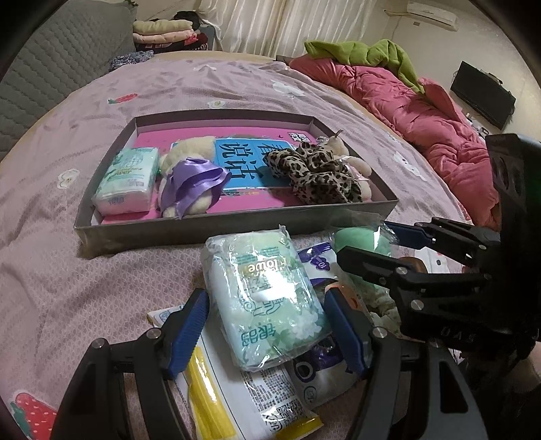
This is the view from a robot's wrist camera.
Prompt: What is the true 3D distance from the spot at (x=115, y=283) to the green tissue pack @ (x=267, y=301)? Tell me briefly.
Response: approx 10.6 cm

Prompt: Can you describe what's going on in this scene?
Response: A black gripper is reaching over a bed with a pale patterned cover, where a shiny green packet and other colourful packages are piled up. Behind them is an open box with a few items inside, and more folded or crumpled fabric lies further back near a curtain.

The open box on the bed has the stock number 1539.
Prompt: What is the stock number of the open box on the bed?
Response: Its stock number is 1539.

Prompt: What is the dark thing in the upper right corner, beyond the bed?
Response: It looks like a black speaker or a similar boxy black device.

Prompt: checking depth order, the green tissue pack @ (x=267, y=301) or the spot at (x=185, y=225) nearer the camera? Tell me briefly.
Response: The green tissue pack @ (x=267, y=301) is in front.

